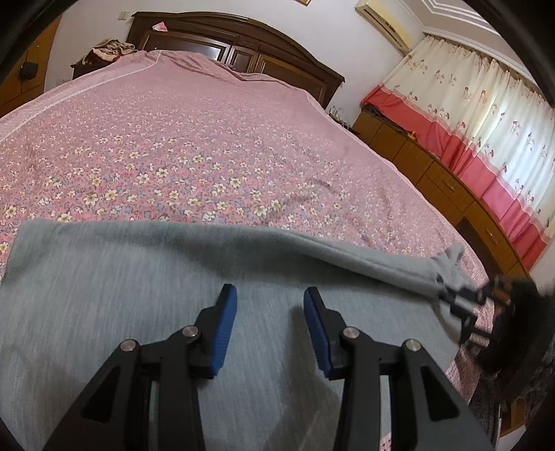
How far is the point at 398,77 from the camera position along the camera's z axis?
153.2 centimetres

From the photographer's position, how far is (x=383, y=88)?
5.439 feet

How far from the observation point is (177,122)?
0.262 metres

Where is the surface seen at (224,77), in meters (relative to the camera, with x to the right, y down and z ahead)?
(-0.276, -0.993, 1.038)

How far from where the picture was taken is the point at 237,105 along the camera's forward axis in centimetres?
48.5

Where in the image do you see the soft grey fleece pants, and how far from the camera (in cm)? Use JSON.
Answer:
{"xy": [146, 278], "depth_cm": 9.9}

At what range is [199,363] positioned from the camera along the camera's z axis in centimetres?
6.3

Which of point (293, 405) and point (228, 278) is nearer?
point (293, 405)

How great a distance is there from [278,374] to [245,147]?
26.2cm

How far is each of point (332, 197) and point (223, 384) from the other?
233mm

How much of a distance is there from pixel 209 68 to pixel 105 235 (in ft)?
4.730

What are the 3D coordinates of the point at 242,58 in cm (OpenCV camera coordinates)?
(-22.8, -151.4, 132.5)

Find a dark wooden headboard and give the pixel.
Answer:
(236,38)

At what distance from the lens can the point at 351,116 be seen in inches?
77.38

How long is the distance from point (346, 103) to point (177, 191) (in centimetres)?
236.4

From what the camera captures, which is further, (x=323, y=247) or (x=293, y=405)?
(x=323, y=247)

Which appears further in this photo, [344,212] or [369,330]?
[344,212]

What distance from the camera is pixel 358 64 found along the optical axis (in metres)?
1.514

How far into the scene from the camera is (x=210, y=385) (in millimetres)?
77
